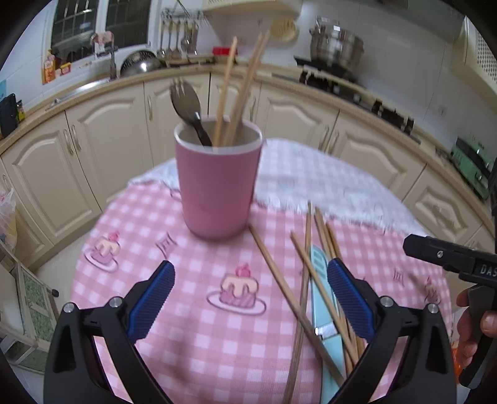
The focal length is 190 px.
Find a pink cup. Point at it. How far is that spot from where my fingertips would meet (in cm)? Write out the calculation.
Where the fingertips would meet: at (250, 258), depth ≈ 13.1 cm
Pink cup: at (216, 177), depth ≈ 14.9 cm
Ahead = object depth - fingertip depth = 14.9 - 13.1 = 1.8 cm
Right of the fingertips ≈ -2.7 cm
Down from the fingertips ≈ -5.9 cm
Distance = √(ahead² + right² + down²) = √(1.8² + (-2.7)² + (-5.9)²) = 6.7 cm
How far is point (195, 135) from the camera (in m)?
0.175
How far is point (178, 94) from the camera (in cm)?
15.0
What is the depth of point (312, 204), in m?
0.267
